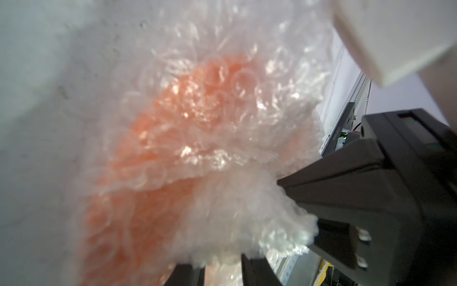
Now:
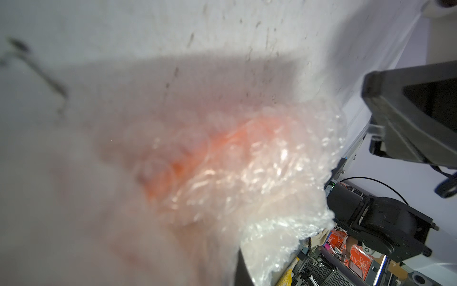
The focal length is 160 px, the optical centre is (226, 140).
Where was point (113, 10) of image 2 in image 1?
out of view
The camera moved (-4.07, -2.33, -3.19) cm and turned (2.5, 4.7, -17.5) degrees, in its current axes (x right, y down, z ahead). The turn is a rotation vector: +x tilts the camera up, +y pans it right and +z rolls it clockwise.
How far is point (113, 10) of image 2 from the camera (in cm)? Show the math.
Match in image 1: out of view, so can't triangulate
Estimated depth ≈ 3.5 cm
